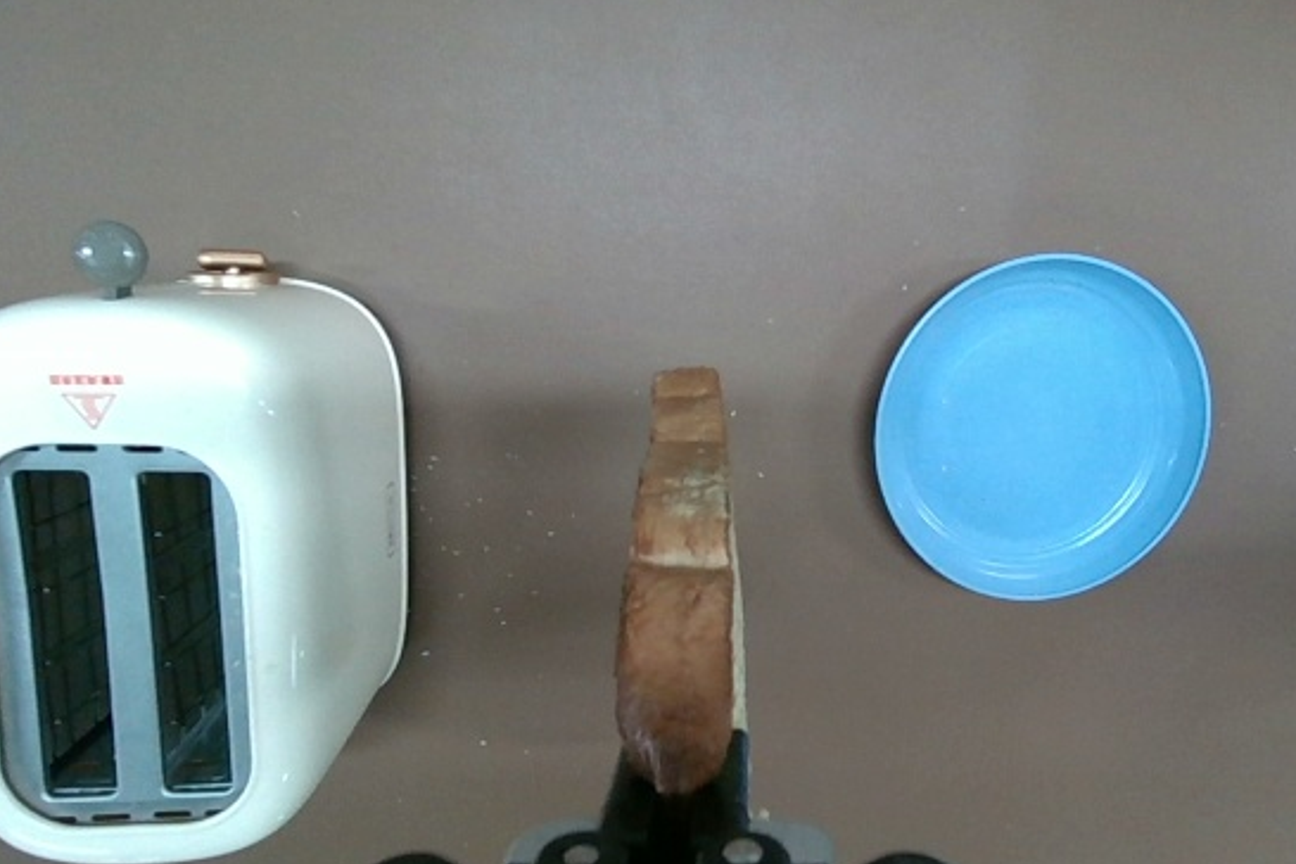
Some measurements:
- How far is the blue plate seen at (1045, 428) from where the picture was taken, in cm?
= 53.4
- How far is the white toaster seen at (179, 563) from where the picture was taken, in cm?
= 35.6
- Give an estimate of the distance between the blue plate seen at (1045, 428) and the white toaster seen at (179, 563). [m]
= 0.437
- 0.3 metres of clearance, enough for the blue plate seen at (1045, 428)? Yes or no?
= yes
